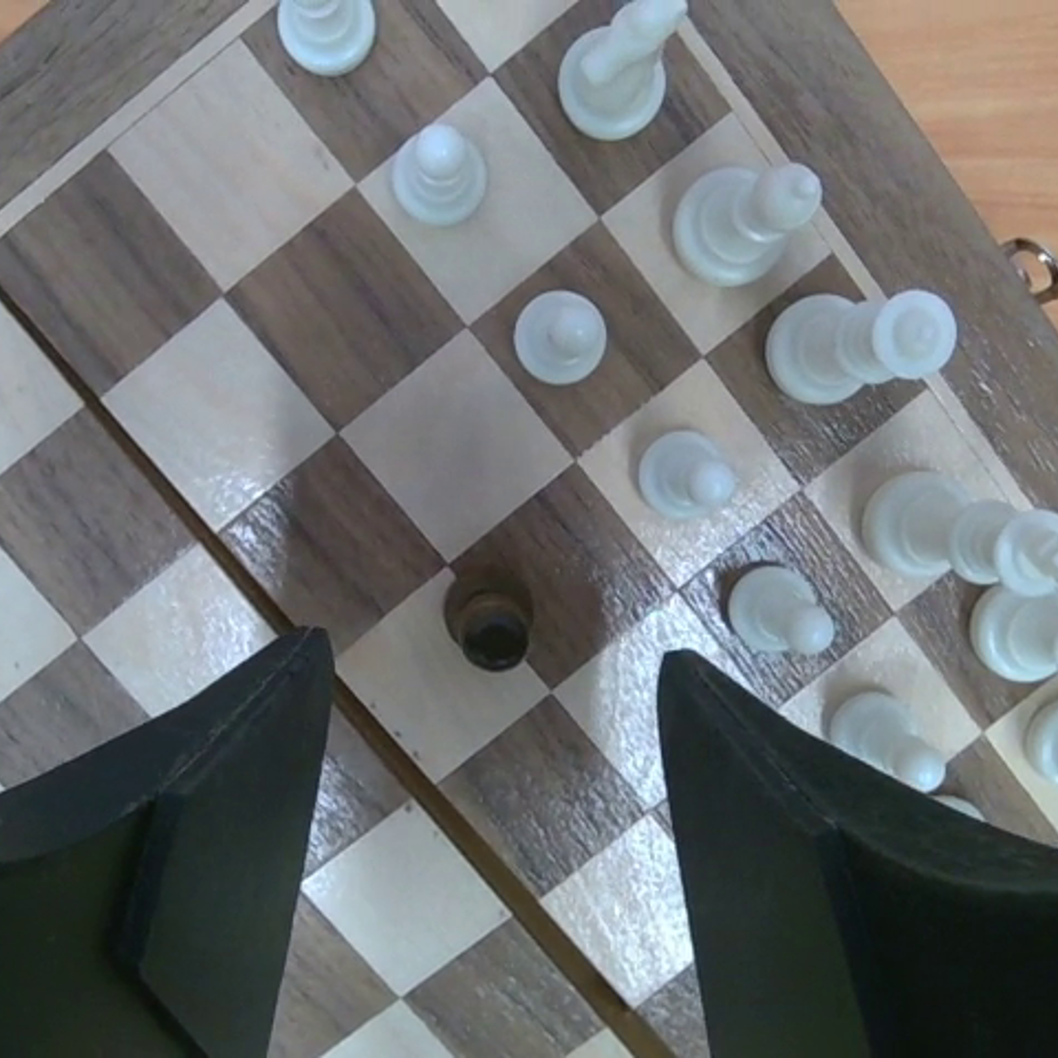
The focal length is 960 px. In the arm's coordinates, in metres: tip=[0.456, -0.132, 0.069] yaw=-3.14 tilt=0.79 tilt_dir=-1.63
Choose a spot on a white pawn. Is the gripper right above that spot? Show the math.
White pawn: at (871, 726)
Spot straight below the gripper: (490, 656)
Gap right in the picture ≈ 0.071 m
Gap up in the picture ≈ -0.017 m
Picture right, in the arm's axes = (cos(yaw), sin(yaw)) = (cos(-3.14), sin(-3.14)) = (-1.000, -0.002)
Picture up, in the arm's axes = (-sin(yaw), cos(yaw)) = (0.002, -1.000)
Move = gap right × picture right + gap up × picture up = 0.071 × (-1.000, -0.002) + (-0.017) × (0.002, -1.000) = (-0.071, 0.017) m
Goal = tip + move = (0.456, -0.132) + (-0.071, 0.017) = (0.385, -0.115) m
Length of the move = √((-0.071)² + 0.017²) = 0.073 m
Lined up (within 0.02 m)? 0.073 ≥ 0.02, so no
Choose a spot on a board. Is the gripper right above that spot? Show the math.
Board: at (164, 424)
Spot straight below the gripper: (490, 656)
Gap right in the picture ≈ -0.057 m
Gap up in the picture ≈ 0.036 m
Picture right, in the arm's axes = (cos(yaw), sin(yaw)) = (cos(-3.14), sin(-3.14)) = (-1.000, -0.002)
Picture up, in the arm's axes = (-sin(yaw), cos(yaw)) = (0.002, -1.000)
Move = gap right × picture right + gap up × picture up = -0.057 × (-1.000, -0.002) + 0.036 × (0.002, -1.000) = (0.057, -0.036) m
Goal = tip + move = (0.456, -0.132) + (0.057, -0.036) = (0.513, -0.168) m
Length of the move = √(0.057² + (-0.036)²) = 0.067 m
Lined up (within 0.02 m)? 0.067 ≥ 0.02, so no
